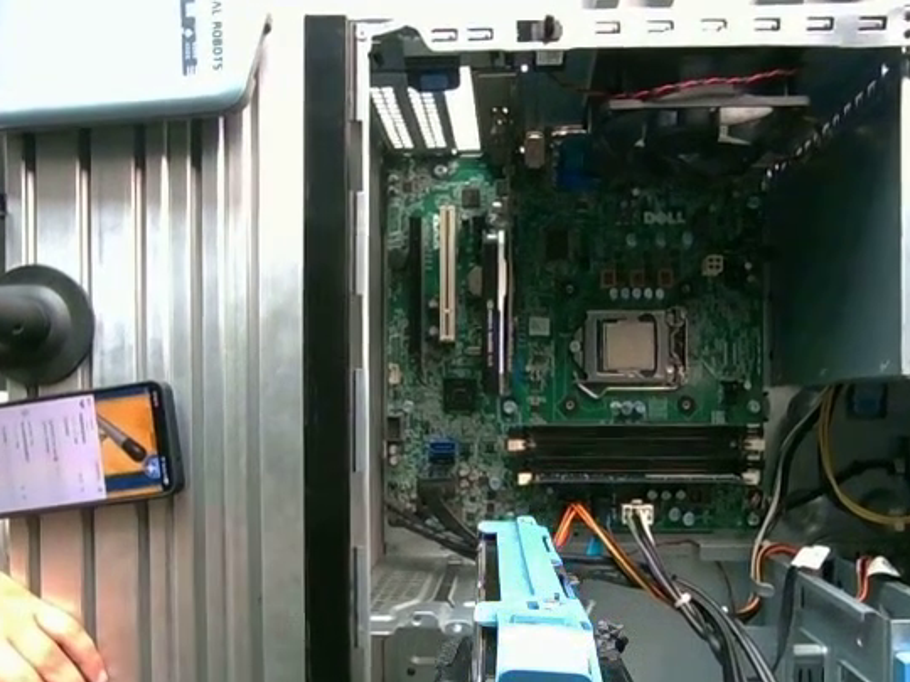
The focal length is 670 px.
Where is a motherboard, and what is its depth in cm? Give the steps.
Pixel: (577, 317)
Edge pixels: (386, 340), (762, 340)
Apparent size = 762 - 386 = 376 px
Physical size ≈ 24.3 cm
Distance from the camera = focal length × physical size / apparent size = 670 × 24.3 / 376 = 43.3 cm
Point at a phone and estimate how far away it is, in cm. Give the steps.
Pixel: (101, 447)
Edge pixels: (55, 396), (70, 508)
Apparent size = √((70 - 55)² + (508 - 396)²) = 113 px
Physical size ≈ 7.7 cm
Distance from the camera = focal length × physical size / apparent size = 670 × 7.7 / 113 = 45.7 cm
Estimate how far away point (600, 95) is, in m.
0.294
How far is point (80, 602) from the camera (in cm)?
46.3
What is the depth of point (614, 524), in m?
0.421
